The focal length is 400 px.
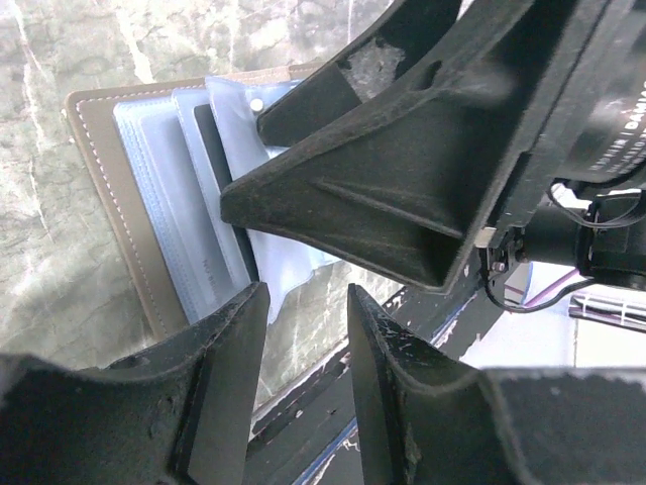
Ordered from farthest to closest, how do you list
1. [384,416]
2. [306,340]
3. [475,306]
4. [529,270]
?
[529,270] > [475,306] > [306,340] > [384,416]

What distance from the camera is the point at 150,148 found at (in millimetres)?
144

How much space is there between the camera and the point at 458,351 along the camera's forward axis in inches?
14.79

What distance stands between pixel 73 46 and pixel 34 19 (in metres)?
0.01

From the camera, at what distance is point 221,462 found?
3.71 inches

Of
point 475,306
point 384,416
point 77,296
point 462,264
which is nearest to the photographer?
point 384,416

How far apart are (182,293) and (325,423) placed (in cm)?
14.1

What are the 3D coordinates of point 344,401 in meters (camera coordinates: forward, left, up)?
(0.265, -0.015, -0.105)

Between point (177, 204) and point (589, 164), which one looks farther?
point (177, 204)

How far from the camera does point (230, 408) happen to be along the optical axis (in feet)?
0.33

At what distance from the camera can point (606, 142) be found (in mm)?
119

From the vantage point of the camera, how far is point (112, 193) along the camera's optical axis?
14.8 centimetres

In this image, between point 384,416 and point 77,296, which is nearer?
point 384,416

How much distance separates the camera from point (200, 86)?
16.7 cm

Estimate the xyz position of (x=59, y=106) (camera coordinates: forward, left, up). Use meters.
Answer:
(0.133, 0.090, 0.047)

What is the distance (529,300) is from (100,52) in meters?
0.53

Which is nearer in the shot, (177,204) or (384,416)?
(384,416)

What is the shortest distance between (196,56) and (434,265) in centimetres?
12.9

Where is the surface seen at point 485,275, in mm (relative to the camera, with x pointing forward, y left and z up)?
(394, -163, -30)

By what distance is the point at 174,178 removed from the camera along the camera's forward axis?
0.493 ft

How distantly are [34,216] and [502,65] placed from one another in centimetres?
14.8

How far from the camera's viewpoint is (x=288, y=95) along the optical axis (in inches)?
6.77

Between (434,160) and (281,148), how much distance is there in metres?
0.10
